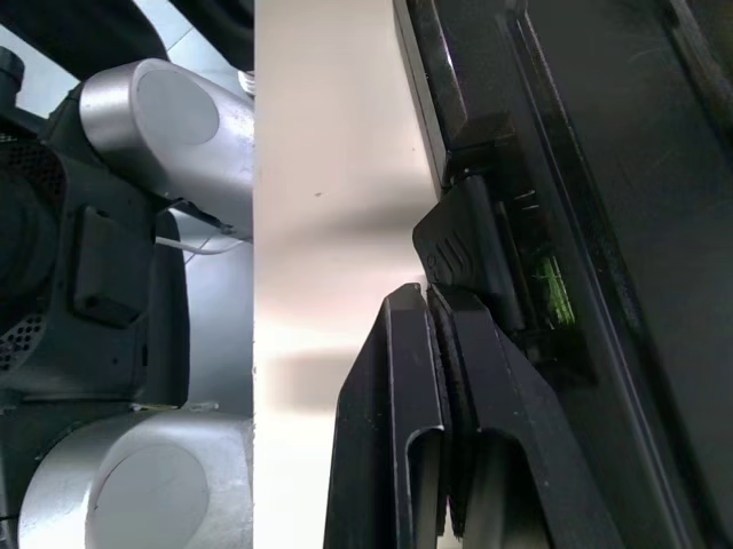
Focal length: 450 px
Query: Which sits closer to the camera, point 48,159 or point 573,287, in this frame? Reply in plain English.
Result: point 573,287
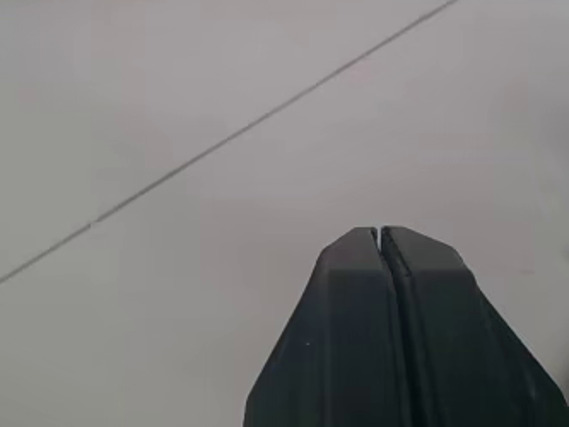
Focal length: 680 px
Query: Which sits closer to the camera, point 371,231 or point 316,128, in this frame? Reply in plain English.
Result: point 371,231
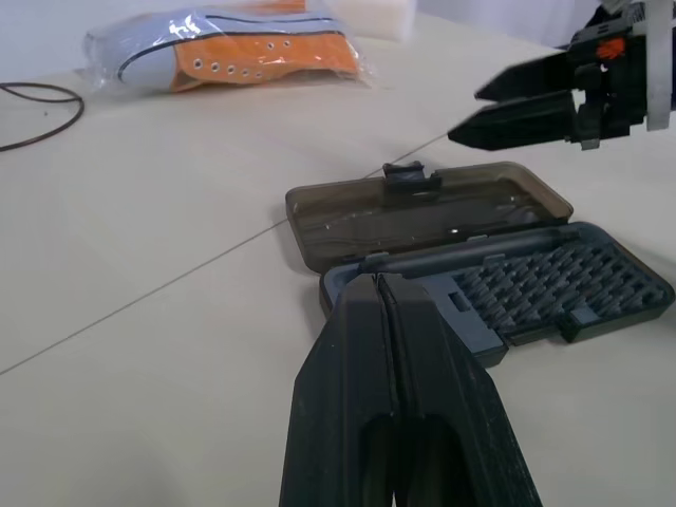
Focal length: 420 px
Query: Which sits closer to the camera, point 87,127 or point 370,360, in this frame? Reply in plain English.
Result: point 370,360
